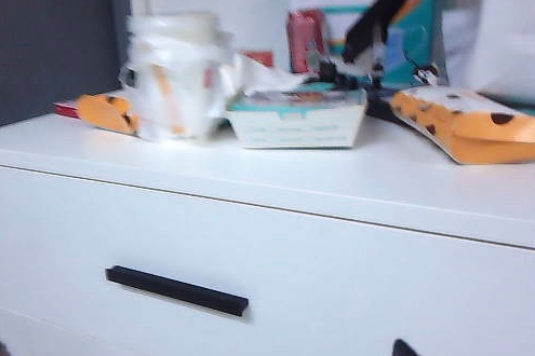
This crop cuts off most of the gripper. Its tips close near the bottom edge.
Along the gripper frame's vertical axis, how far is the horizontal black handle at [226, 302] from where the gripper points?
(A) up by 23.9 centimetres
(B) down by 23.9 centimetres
(B) down by 23.9 centimetres
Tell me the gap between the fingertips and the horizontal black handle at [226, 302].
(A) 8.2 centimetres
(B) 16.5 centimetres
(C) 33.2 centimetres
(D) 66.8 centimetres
(C) 33.2 centimetres
